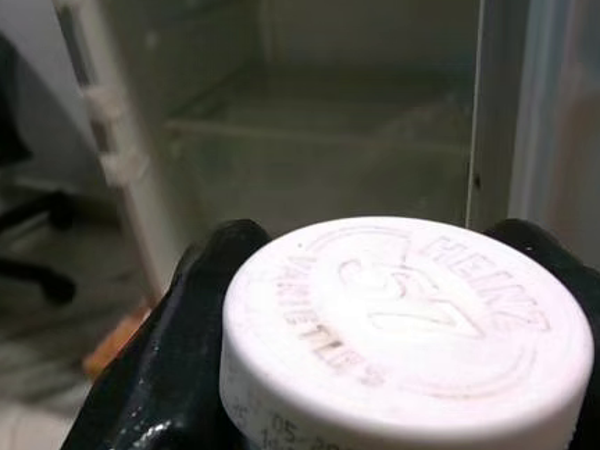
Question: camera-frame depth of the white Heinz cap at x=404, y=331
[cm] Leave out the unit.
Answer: 5.8

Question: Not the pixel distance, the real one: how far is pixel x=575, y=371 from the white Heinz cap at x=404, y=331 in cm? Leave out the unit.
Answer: 1.7

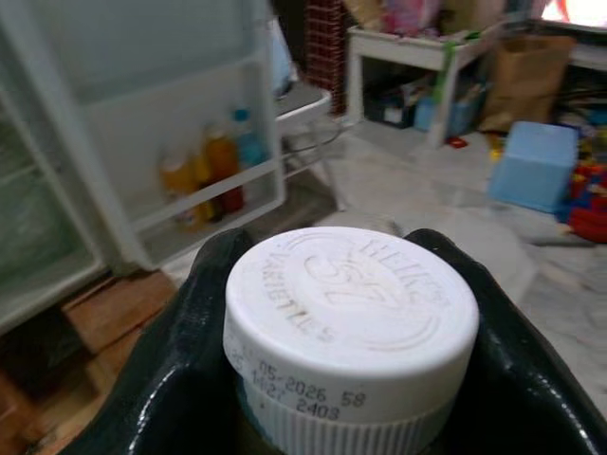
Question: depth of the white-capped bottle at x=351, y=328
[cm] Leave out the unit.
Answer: 5.6

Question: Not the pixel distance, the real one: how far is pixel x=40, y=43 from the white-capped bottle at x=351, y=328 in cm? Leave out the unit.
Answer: 61.3

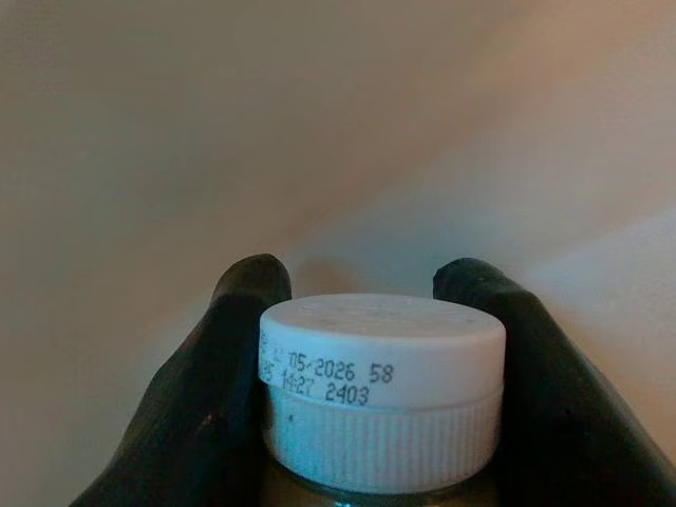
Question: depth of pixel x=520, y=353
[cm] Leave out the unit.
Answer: 6.4

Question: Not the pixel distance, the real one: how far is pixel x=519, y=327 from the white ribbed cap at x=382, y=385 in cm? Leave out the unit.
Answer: 2.6

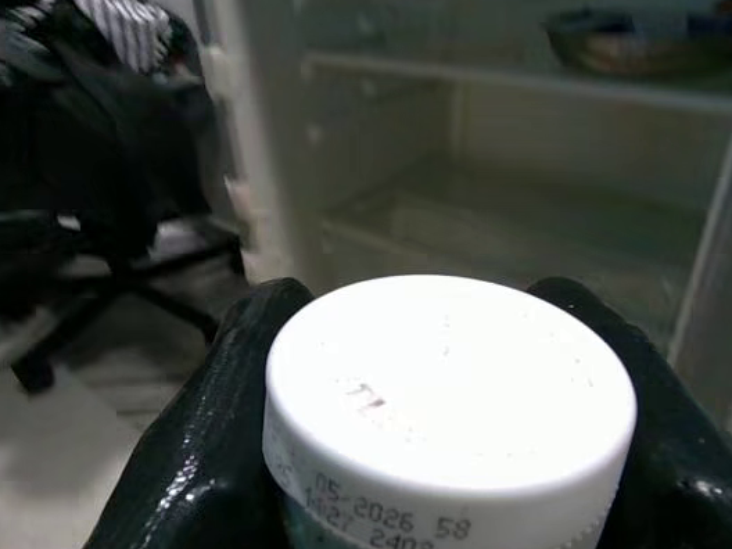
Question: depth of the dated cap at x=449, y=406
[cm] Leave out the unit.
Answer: 5.6

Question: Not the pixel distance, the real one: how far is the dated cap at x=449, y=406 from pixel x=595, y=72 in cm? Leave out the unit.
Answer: 39.5

